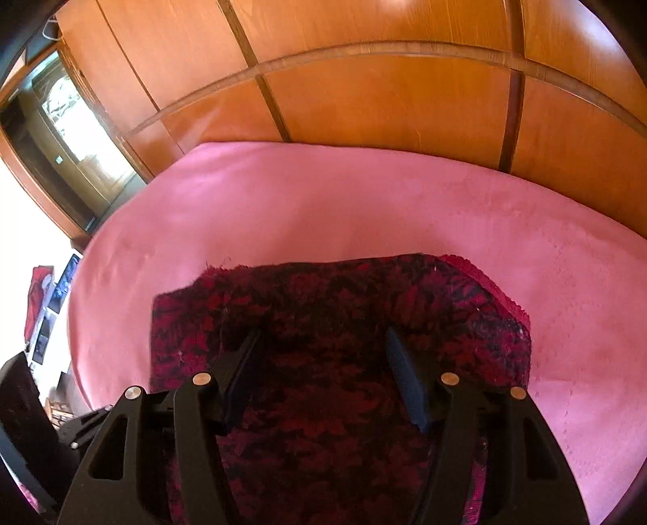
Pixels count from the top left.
Q: If you measured from the camera, would pixel [157, 180] or pixel [213, 259] be closer?
A: Pixel [213, 259].
Q: If you measured from the camera, would pixel [483, 142] or pixel [220, 131] be closer?
A: Pixel [483, 142].
Q: If you measured from the camera, would pixel [362, 203] or pixel [201, 379] be closer?
A: Pixel [201, 379].
Q: Tell me if pixel [244, 118] is beyond 200 millimeters from the camera. Answer yes or no.
A: Yes.
Q: Find the distance between pixel [201, 379] and pixel [213, 259]. Roughly is fine.
A: Roughly 259 millimeters.
